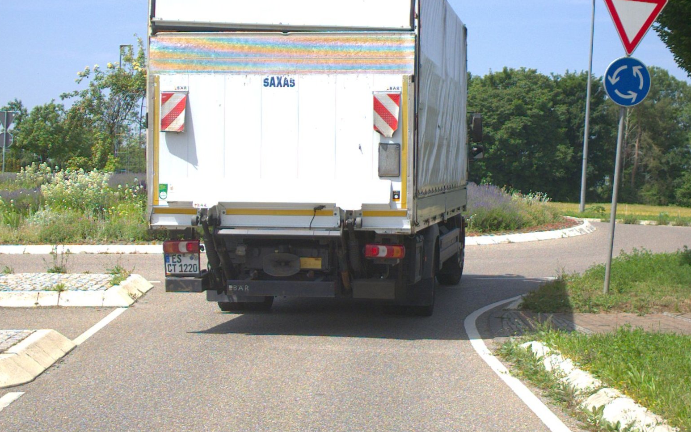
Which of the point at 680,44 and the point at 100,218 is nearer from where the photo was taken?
the point at 680,44

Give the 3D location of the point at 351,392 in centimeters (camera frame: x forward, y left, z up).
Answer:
(1081, -4, -124)

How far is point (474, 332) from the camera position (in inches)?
606

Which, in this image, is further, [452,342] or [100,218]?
[100,218]

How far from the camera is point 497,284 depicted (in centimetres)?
2182

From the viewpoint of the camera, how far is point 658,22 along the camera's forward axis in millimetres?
18423

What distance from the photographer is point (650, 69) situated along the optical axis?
18.4 m

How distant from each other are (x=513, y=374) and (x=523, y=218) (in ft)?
70.6

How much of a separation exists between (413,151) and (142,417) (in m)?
4.50

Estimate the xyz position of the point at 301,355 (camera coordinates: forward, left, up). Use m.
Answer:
(13.06, 0.38, -1.18)

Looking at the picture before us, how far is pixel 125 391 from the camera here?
35.5ft

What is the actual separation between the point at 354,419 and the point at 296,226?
462 cm

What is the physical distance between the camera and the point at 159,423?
30.9ft

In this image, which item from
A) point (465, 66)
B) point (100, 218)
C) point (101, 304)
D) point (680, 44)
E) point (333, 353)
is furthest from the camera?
point (100, 218)

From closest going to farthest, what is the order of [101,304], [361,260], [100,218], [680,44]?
1. [361,260]
2. [101,304]
3. [680,44]
4. [100,218]

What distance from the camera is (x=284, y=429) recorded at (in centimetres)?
914

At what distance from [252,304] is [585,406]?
22.3ft

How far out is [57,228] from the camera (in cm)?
2934

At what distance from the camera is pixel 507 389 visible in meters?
11.0

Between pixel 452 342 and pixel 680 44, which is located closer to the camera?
pixel 452 342

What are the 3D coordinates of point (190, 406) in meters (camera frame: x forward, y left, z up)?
(10.14, 1.02, -1.25)

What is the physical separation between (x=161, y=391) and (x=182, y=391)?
0.15m

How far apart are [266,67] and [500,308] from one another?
18.1 feet
